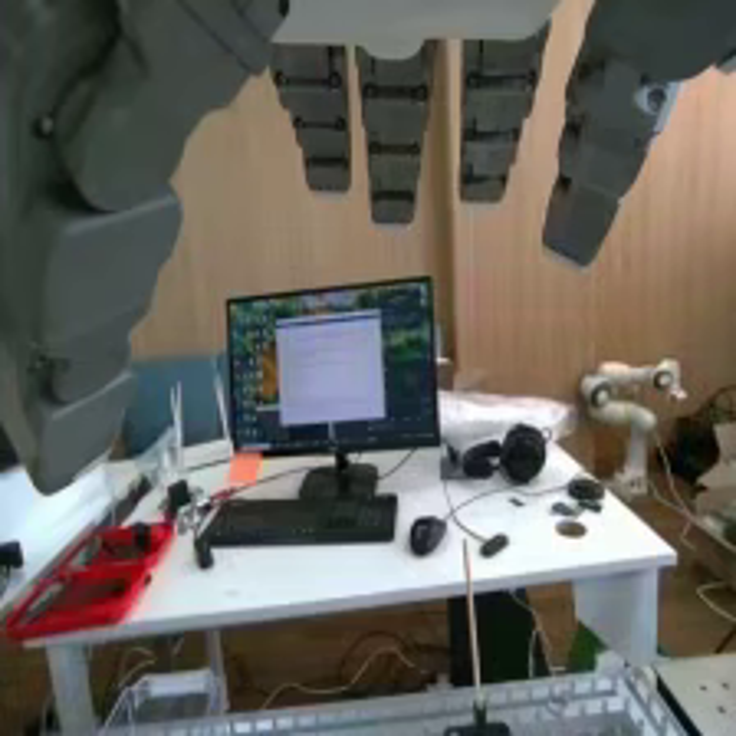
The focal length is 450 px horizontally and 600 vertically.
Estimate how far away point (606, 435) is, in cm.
282.8
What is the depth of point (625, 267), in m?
2.696
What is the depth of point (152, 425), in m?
2.553
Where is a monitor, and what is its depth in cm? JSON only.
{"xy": [340, 372], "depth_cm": 116.5}
